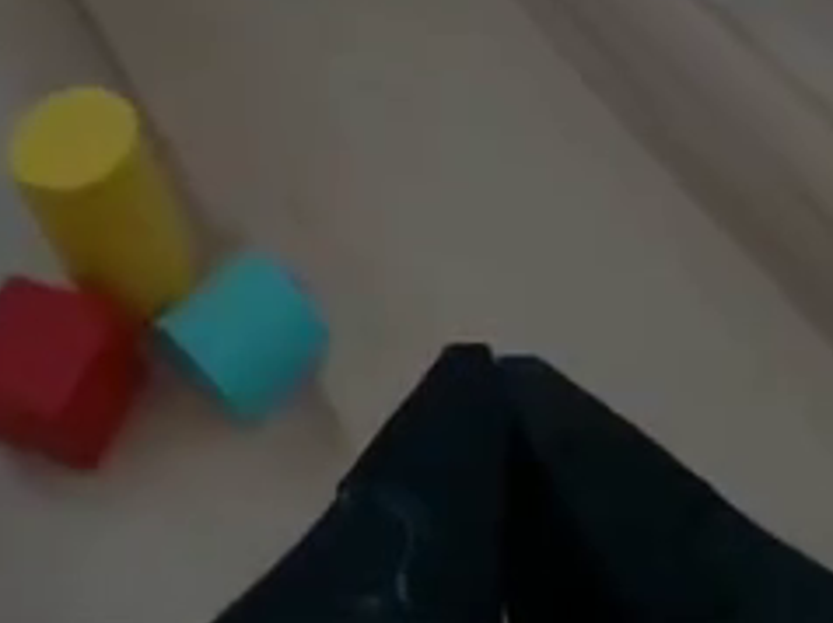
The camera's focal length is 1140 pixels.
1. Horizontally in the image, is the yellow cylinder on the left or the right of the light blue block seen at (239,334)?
left
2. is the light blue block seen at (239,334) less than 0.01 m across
No.
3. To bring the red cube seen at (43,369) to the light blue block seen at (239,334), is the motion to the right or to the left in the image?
right
